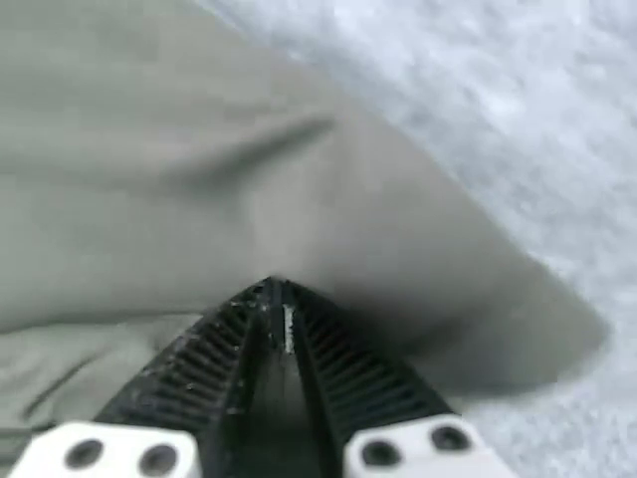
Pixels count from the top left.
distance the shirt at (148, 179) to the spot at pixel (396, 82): 77 mm.
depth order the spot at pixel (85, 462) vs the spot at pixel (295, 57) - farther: The spot at pixel (295, 57).
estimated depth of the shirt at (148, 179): 136 mm.
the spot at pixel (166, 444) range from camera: 74 mm.
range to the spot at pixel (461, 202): 124 mm.
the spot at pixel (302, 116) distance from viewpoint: 125 mm.
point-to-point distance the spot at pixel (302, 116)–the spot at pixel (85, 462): 93 mm.
